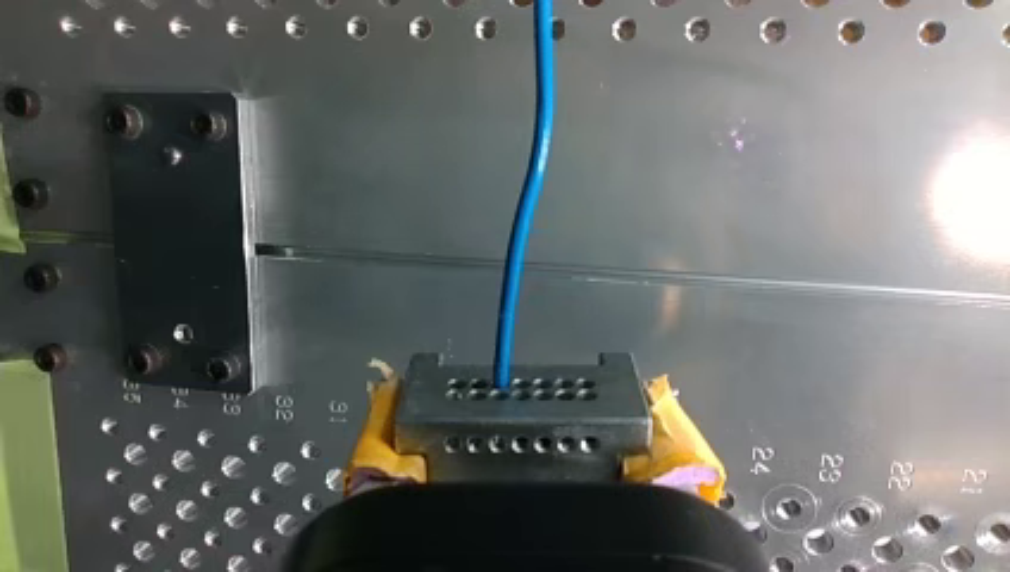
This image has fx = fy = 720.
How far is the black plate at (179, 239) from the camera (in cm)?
24.1
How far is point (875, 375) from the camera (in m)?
0.211
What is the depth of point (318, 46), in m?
0.221
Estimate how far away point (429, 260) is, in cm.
22.9
